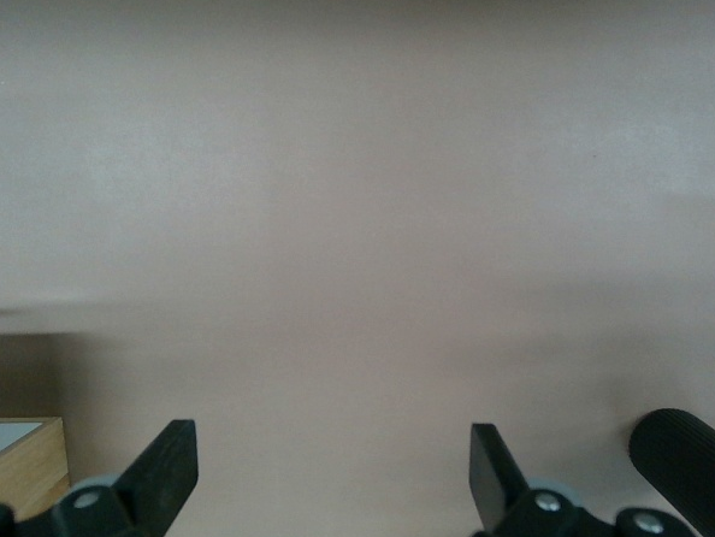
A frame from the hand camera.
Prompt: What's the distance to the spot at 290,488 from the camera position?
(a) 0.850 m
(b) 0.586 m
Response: b

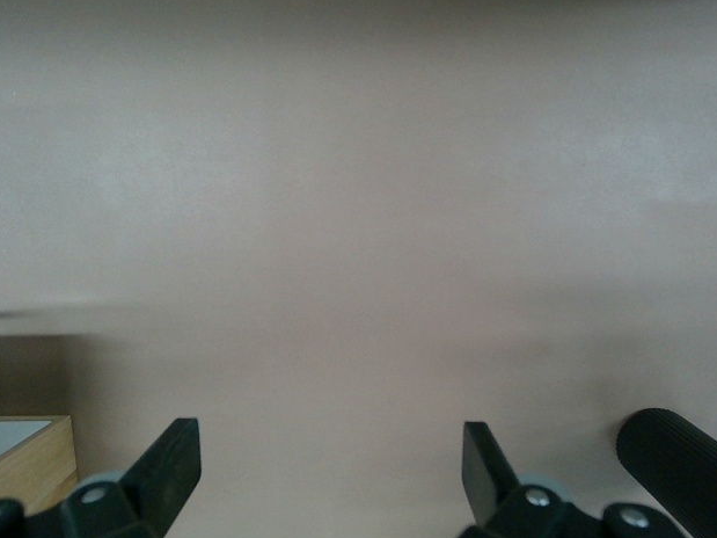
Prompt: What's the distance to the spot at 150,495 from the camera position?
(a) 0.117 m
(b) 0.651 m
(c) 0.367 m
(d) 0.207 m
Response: a

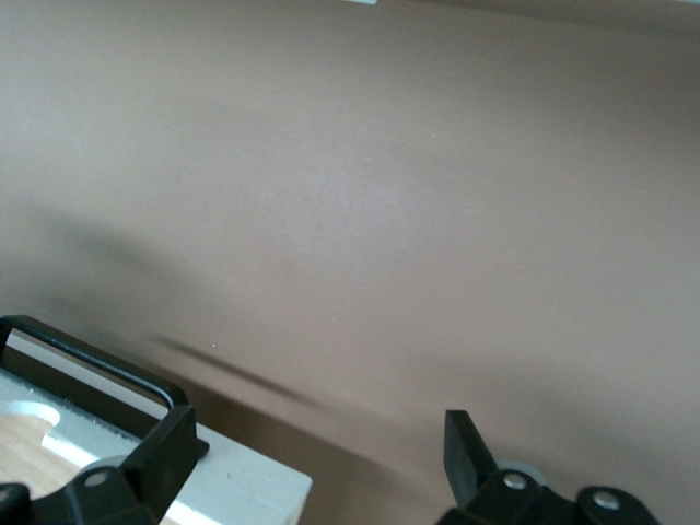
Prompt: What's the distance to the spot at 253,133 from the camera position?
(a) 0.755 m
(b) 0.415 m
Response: b

